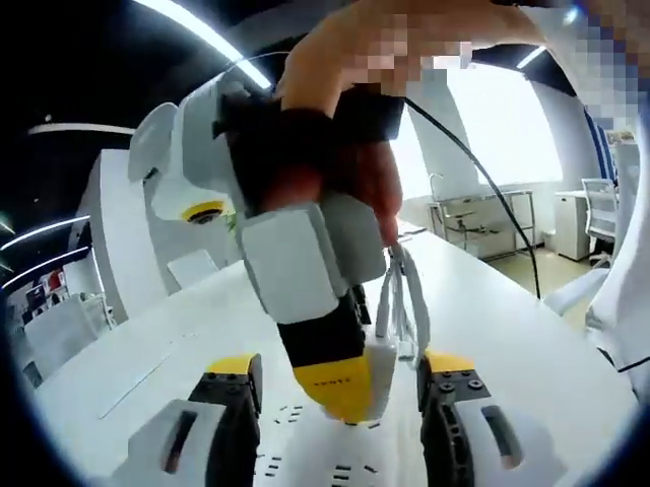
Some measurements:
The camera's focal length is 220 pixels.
the surface at (345, 251) further than 50 mm from cam
Reply YES or NO.
YES
What distance is the surface at (489, 214) from the camera at?
1898 mm
What's the front-to-back distance from the surface at (282, 305) to the surface at (172, 227), relative to the camera?
2371 mm
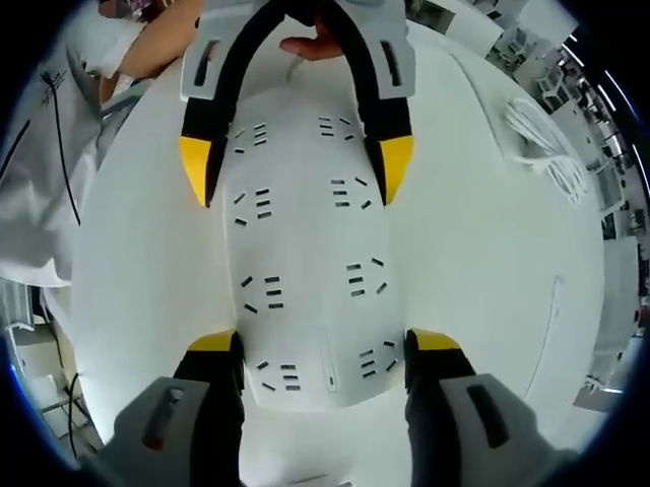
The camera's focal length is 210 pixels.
the surface at (377, 244) further than 300 mm from cam
Reply YES or NO.
NO
What distance is the surface at (214, 158) from the camera at?
106 mm
What's the front-to-back distance from the surface at (267, 235) to the surface at (332, 60), relative to the camera?
59 mm
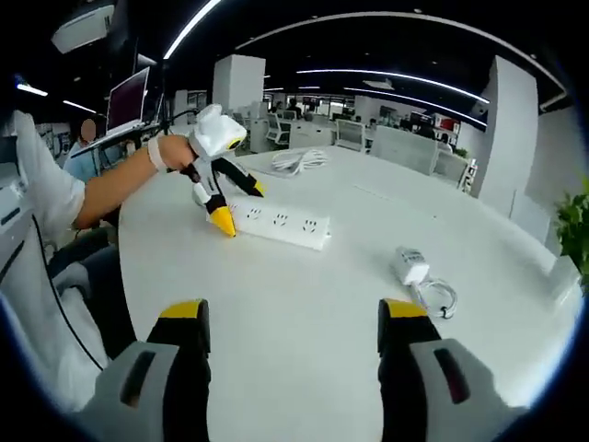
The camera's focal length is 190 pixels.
the surface at (221, 170) further than 200 mm from cam
Reply YES or NO.
YES
What distance is the surface at (202, 318) from the camera at?
84 mm
What's the front-to-back distance from the surface at (262, 217) to the surface at (357, 166), relative to the camera?
442 mm
